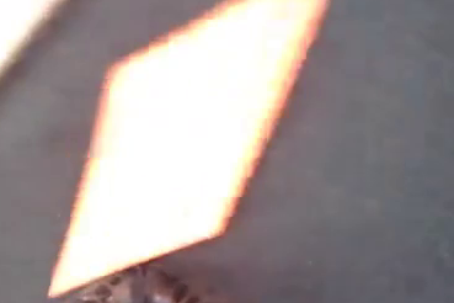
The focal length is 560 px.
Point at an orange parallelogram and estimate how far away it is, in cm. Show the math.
Pixel: (192, 105)
Endpoints: (99, 104), (251, 172)
Size in pixels = sqrt((251 - 99)^2 + (172 - 104)^2) = 167 px
Real size: about 3.3 cm
Distance = focal length * real size / size in pixels = 560 * 3.3 / 167 = 11.1 cm
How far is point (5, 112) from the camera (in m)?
0.108
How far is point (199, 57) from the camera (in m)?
0.105
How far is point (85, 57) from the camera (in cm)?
10.4
